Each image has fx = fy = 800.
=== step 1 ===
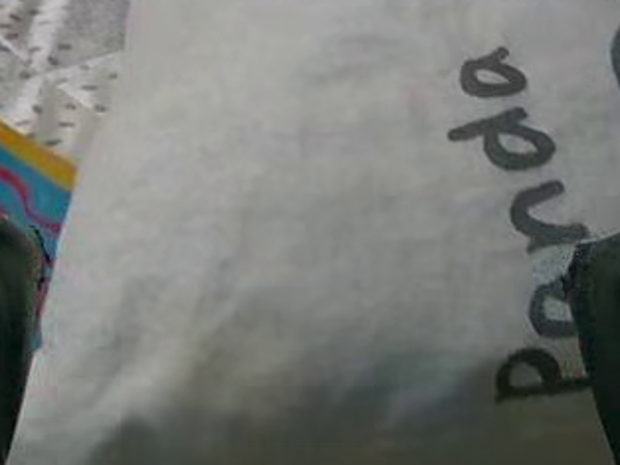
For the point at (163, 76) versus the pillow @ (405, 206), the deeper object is the point at (163, 76).
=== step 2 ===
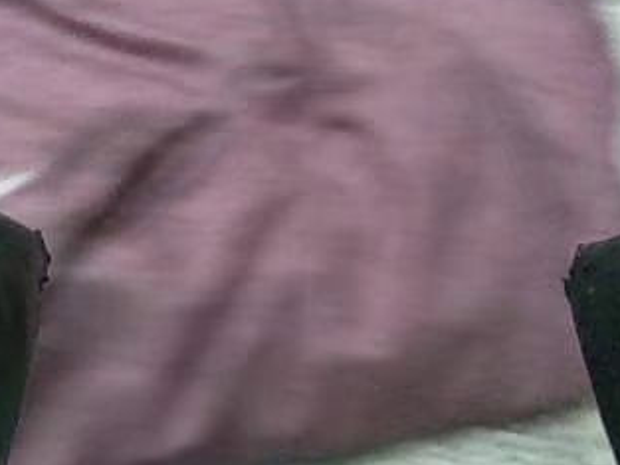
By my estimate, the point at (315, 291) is 26.8 centimeters from the camera.
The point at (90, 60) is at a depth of 40.2 centimeters.
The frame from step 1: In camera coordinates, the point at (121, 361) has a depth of 19.0 centimeters.
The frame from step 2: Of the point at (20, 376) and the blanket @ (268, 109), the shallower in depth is the point at (20, 376).
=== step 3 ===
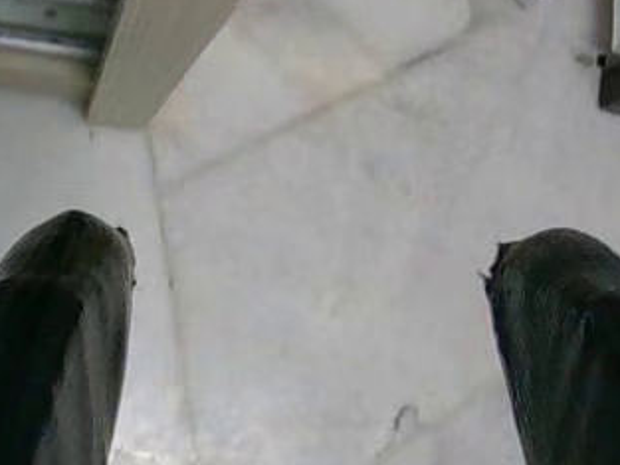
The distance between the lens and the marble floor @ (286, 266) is 67.3 centimeters.
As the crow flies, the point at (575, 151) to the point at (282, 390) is 35.6 centimeters.
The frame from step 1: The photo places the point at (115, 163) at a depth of 22.0 centimeters.
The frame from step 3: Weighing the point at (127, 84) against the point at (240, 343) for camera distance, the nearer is the point at (127, 84).
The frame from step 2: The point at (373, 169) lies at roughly 28.8 centimeters from the camera.
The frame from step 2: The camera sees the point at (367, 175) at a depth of 28.6 centimeters.
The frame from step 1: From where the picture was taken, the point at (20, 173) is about 30.1 centimeters away.
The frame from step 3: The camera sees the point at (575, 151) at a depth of 77.7 centimeters.
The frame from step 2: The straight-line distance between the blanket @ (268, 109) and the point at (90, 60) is 14.0 centimeters.
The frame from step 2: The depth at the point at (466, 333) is 28.6 centimeters.
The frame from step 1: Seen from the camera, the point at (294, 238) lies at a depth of 19.0 centimeters.
